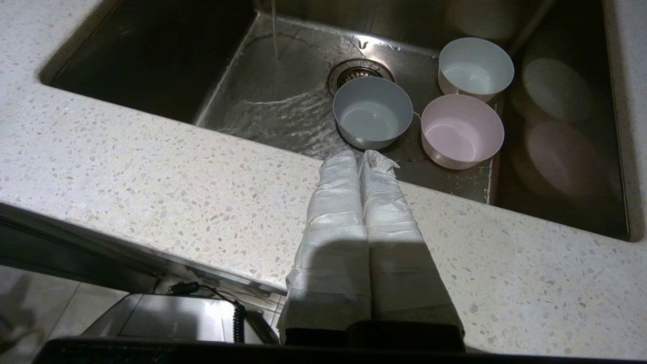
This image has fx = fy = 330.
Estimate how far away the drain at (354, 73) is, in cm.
61.5
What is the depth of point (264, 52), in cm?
59.2
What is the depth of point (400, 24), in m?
0.581
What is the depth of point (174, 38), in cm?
43.0
